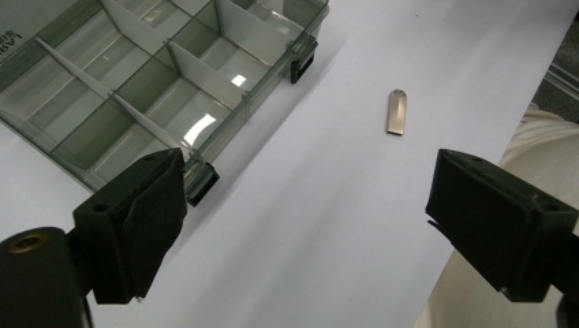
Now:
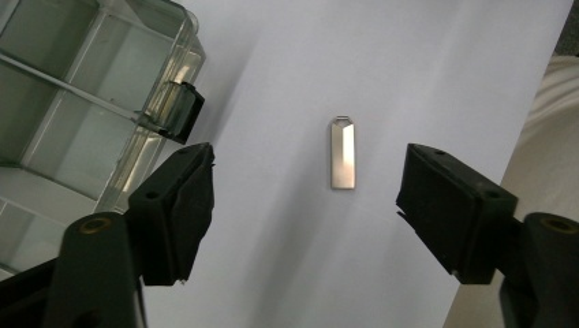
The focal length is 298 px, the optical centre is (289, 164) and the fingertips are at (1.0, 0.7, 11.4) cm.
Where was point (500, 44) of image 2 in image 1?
[505, 72]
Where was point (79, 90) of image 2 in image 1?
[233, 39]
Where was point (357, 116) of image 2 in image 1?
[408, 93]
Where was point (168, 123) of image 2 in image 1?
[300, 58]
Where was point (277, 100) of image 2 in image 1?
[358, 72]
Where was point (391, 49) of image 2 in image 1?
[433, 60]
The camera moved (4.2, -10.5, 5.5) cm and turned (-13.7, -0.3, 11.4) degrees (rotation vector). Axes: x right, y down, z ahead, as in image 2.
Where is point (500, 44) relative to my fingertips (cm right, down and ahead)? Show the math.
Match in image 1: (505, 72)
Lens distortion: small
Without the rotation = (505, 72) rotated by (13.7, 0.3, -11.4) degrees = (503, -64)
Parallax in y = -64 - 44 = -108 px
Pixels from centre = -64 - 164 = -228 px
Depth = (focal length × move down - pixels from centre × move ahead) / parallax = (298 × (-10.5) - (-228) × 5.5) / (-108) = (-3129 - (-1254)) / (-108) = -1875 / (-108) = 17.4 cm
Right of the camera ≈ 12.5 cm
Down from the camera ≈ -7.1 cm
Offset = (right, down, depth) - fingertips = (12.5, -7.1, 17.4) - (1.0, 0.7, 11.4) = (11.5, -7.8, 6.0) cm
Would closing now pinch that exact spot? no
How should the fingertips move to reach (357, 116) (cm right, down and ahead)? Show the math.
Match in image 1: (408, 93)
Lens distortion: small
Without the rotation = (408, 93) rotated by (13.7, 0.3, -11.4) degrees = (397, -14)
Parallax in y = -14 - 116 = -130 px
Pixels from centre = -14 - 164 = -178 px
Depth = (focal length × move down - pixels from centre × move ahead) / parallax = (298 × (-10.5) - (-178) × 5.5) / (-130) = (-3129 - (-979)) / (-130) = -2150 / (-130) = 16.5 cm
Right of the camera = (x - centre x) × depth / focal length = (357 - 289) × 16.5 / 298 = 3.8 cm
Down from the camera = (y - centre y) × depth / focal length = (116 - 164) × 16.5 / 298 = -2.7 cm
Offset = (right, down, depth) - fingertips = (3.8, -2.7, 16.5) - (1.0, 0.7, 11.4) = (2.8, -3.4, 5.1) cm
Would closing now pinch that exact spot? no
